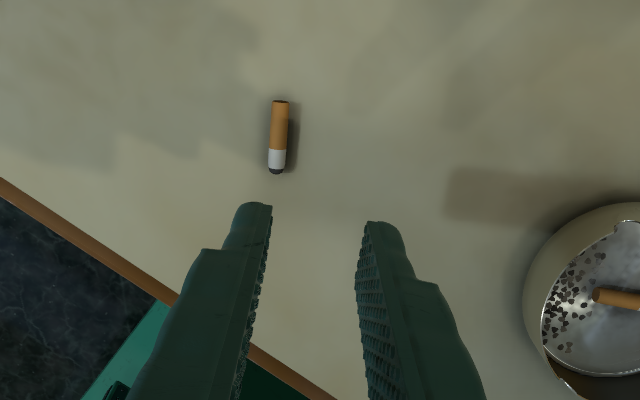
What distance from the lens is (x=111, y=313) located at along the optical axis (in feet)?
3.859

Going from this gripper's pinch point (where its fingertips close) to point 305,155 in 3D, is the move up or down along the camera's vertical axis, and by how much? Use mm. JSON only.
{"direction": "up", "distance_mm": 36}

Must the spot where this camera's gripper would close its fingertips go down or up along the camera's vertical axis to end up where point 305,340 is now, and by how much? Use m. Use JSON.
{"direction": "down", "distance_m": 0.056}

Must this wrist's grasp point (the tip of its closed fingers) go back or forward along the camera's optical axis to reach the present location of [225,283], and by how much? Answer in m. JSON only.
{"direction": "back", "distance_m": 0.067}

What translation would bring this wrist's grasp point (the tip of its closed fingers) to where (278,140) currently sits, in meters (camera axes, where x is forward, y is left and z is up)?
(0.064, 0.017, 0.042)

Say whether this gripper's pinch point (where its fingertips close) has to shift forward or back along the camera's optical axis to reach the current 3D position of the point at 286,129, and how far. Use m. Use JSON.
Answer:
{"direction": "forward", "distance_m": 0.065}

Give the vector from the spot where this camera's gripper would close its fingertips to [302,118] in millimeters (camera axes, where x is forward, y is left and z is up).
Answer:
(69, 6, 52)

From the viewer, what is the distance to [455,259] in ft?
0.979

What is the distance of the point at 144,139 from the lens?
280 millimetres

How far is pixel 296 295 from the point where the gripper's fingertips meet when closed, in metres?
0.102

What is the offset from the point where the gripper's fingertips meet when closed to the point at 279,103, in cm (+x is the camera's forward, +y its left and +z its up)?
(6.0, 1.6, 5.7)

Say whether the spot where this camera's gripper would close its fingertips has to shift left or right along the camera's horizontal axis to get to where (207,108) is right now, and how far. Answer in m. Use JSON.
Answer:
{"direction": "left", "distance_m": 0.049}

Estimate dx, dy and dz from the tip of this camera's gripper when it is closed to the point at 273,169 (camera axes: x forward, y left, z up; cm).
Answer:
(6.9, 1.9, 2.9)

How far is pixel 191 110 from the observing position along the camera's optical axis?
0.904 ft

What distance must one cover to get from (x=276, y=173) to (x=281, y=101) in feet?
0.106

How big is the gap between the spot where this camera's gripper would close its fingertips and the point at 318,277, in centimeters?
9.6

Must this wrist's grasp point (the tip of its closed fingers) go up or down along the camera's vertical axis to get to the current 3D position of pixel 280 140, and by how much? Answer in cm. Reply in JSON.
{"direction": "up", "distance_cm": 4.2}

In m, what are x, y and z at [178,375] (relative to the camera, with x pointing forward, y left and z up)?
(0.105, 0.024, -0.030)
